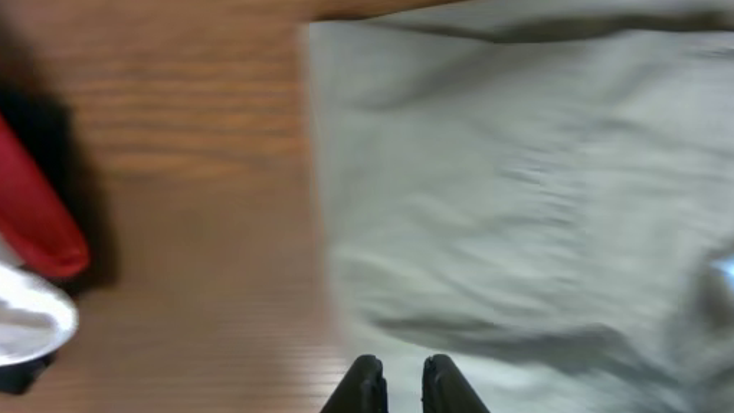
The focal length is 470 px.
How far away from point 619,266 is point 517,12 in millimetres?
174

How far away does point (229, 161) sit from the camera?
312 mm

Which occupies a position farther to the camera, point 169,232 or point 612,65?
point 169,232

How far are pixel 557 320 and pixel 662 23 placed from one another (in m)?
0.20

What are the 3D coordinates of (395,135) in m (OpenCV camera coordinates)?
(0.018, -0.045, 0.299)

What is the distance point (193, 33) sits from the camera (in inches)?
12.28

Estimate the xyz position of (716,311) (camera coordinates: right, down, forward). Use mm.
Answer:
(224, 67, 279)

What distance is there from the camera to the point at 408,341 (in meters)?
0.30

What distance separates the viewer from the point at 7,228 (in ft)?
0.84

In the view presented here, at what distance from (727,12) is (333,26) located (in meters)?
0.25

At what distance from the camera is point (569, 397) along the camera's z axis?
11.52 inches

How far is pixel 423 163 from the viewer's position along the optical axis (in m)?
0.30

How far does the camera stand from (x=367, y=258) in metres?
0.30

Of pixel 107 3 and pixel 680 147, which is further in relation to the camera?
pixel 107 3

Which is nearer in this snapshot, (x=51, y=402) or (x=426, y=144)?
(x=426, y=144)

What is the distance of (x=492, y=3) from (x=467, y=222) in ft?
0.46

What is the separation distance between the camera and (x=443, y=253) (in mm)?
298

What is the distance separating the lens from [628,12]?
0.28 meters

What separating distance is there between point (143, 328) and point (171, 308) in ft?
0.08

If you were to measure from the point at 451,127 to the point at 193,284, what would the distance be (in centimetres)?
19.8

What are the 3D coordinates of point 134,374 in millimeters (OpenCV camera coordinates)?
(-156, 114, 325)
